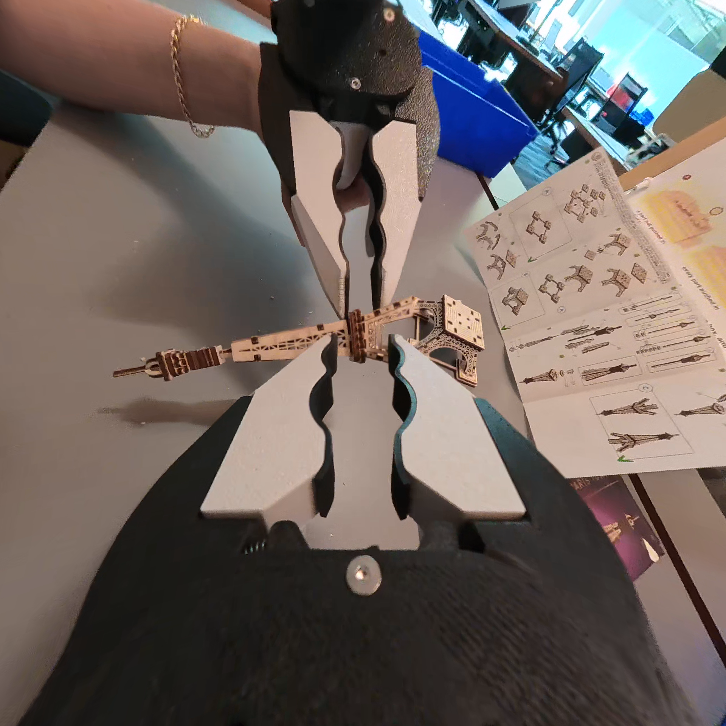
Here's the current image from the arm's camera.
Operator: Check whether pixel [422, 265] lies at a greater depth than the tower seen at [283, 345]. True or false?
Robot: true
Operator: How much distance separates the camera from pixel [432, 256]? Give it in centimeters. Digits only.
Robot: 39.8
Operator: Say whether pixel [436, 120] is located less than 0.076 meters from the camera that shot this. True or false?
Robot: false
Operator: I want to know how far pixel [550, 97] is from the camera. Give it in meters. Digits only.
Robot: 2.779
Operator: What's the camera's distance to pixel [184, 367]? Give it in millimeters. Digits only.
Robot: 150
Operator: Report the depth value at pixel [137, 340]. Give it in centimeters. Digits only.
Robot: 19.5
